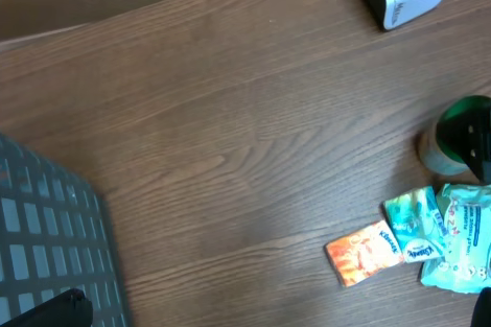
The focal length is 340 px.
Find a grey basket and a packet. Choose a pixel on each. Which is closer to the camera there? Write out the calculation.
Grey basket: pixel (24, 247), depth ~ 25.2 cm
Packet: pixel (472, 204), depth ~ 37.5 cm
Depths: 25.2 < 37.5
Answer: grey basket
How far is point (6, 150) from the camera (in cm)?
26.6
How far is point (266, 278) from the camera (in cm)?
41.1
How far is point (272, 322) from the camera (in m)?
0.402
